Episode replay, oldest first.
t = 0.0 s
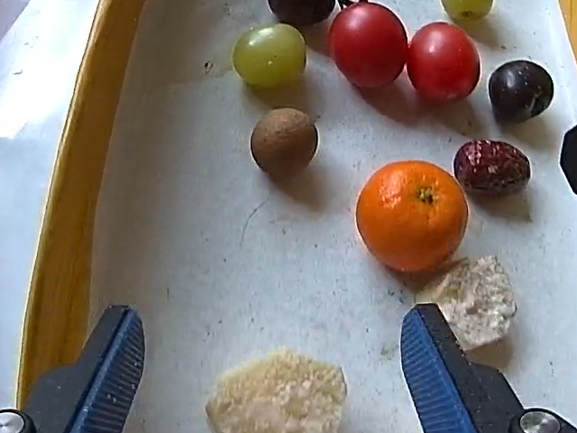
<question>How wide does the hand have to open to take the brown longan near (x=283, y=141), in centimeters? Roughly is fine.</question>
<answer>2 cm</answer>
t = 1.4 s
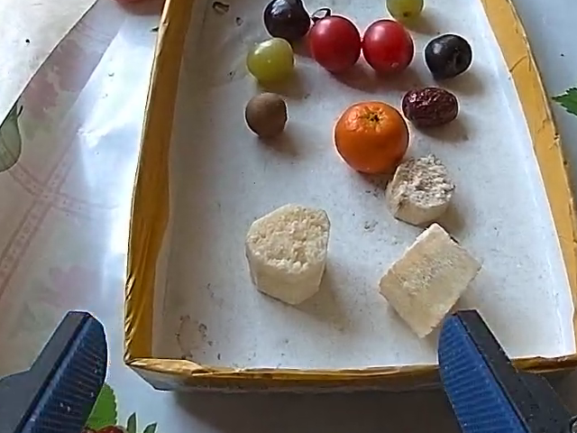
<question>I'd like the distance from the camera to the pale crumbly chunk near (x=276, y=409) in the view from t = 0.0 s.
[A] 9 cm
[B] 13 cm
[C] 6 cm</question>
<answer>[B]</answer>
